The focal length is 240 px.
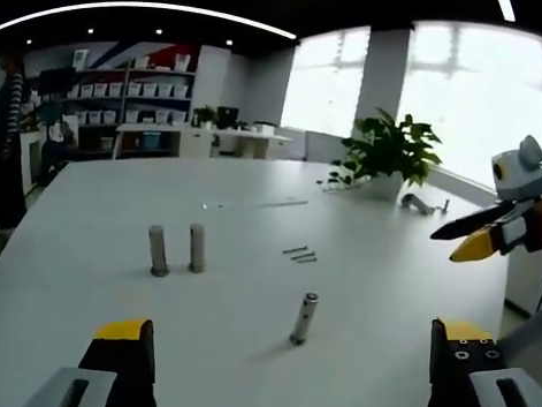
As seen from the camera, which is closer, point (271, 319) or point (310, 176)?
point (271, 319)

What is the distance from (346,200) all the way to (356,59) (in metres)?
3.186

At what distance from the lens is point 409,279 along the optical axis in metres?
0.370

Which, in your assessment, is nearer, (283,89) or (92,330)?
(92,330)

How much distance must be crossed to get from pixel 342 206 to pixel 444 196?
46.65 inches

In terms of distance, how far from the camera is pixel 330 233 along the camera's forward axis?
51.3cm

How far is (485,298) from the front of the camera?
314 millimetres

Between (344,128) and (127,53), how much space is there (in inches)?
187.29

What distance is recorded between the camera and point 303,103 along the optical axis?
399.9cm

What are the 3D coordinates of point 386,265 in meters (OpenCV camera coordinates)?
(0.214, 0.115, 0.409)

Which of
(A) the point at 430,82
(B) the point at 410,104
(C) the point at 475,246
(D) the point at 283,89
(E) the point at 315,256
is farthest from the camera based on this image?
(D) the point at 283,89

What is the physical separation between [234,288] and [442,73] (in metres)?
2.982

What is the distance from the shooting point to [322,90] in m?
3.601

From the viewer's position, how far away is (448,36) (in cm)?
173.5

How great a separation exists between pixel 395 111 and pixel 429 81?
59.0 cm

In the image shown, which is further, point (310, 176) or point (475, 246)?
point (310, 176)

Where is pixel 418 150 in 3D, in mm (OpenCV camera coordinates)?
(559, -211, 797)

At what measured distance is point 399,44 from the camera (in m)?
2.247

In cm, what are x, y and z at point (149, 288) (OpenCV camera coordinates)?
(-15.4, 10.3, 26.4)

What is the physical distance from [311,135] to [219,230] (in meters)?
1.498

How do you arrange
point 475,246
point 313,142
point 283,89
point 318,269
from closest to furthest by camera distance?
point 475,246
point 318,269
point 313,142
point 283,89

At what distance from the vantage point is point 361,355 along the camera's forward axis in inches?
8.37

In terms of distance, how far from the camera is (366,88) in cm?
276.9
